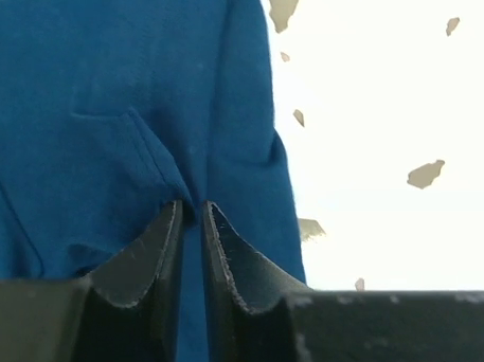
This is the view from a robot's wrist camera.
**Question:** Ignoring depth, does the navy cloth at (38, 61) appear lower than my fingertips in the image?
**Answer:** No.

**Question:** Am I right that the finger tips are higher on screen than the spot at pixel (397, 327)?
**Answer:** Yes.

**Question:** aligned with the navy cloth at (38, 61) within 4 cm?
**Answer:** No.

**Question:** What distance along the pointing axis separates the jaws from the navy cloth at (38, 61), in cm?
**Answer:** Approximately 5.5 cm.

